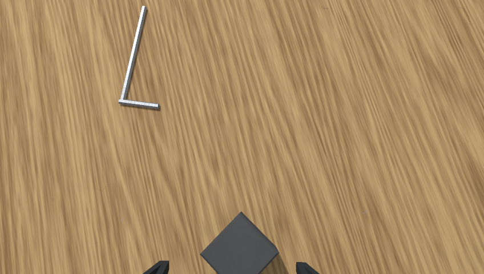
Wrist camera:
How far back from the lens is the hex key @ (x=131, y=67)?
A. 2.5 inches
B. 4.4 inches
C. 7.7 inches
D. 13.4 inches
C. 7.7 inches

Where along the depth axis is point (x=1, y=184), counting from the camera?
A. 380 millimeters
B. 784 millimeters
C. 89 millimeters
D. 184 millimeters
D. 184 millimeters

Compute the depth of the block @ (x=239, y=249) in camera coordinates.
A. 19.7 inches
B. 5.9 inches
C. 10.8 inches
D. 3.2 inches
B. 5.9 inches

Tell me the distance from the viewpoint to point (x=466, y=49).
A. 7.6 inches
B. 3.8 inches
A. 7.6 inches

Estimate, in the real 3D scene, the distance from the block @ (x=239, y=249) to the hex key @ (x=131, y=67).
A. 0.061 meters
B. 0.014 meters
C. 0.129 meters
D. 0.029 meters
C. 0.129 meters

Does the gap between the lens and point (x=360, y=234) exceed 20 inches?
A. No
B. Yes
A. No

